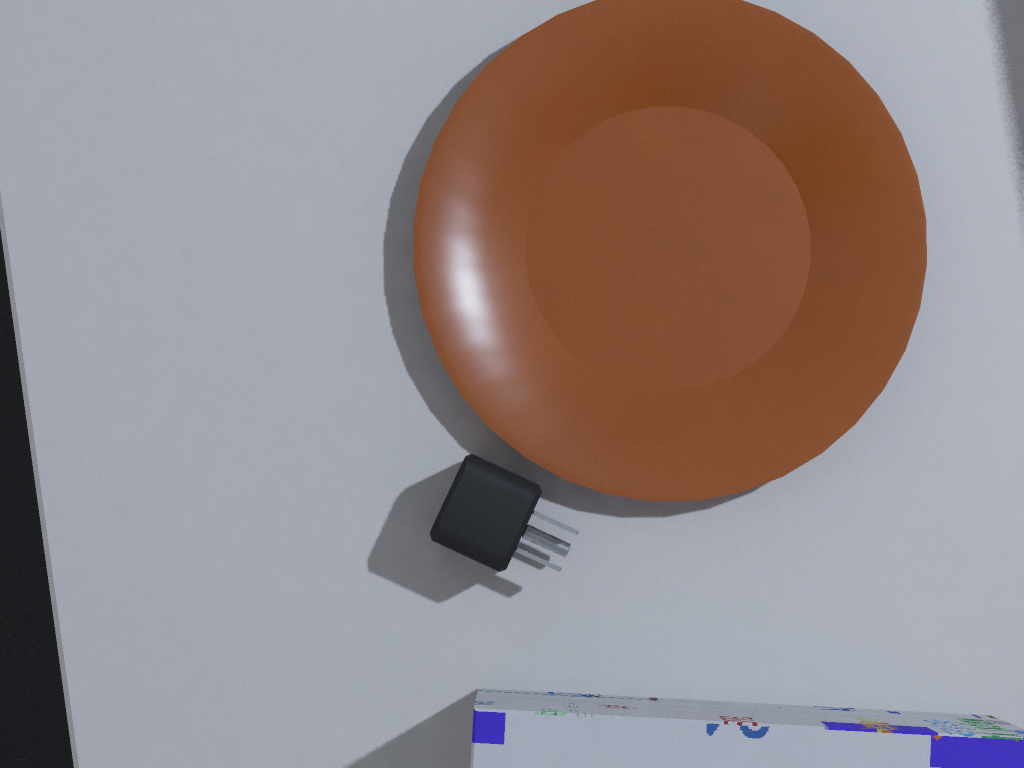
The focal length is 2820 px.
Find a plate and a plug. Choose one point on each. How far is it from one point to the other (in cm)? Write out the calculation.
Plate: at (670, 246), depth ≈ 90.8 cm
Plug: at (493, 516), depth ≈ 87.2 cm
Gap in the image plane ≈ 10.2 cm
Depth gap = 90.8 − 87.2 = 3.6 cm
Straight-line distance = √(gap in the image plane² + depth gap²) = √(10.2² + 3.6²) = 10.8 cm
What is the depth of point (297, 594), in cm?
90.7
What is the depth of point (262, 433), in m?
0.910
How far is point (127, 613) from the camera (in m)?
0.907
